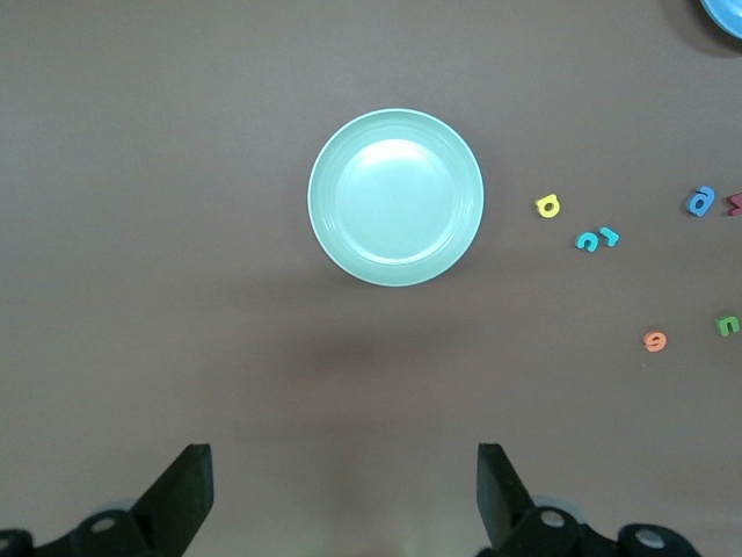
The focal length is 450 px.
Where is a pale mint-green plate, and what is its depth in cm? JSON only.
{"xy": [395, 196], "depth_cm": 52.3}
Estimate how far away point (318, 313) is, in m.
0.56
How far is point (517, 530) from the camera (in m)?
0.11
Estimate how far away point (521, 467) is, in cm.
61.5
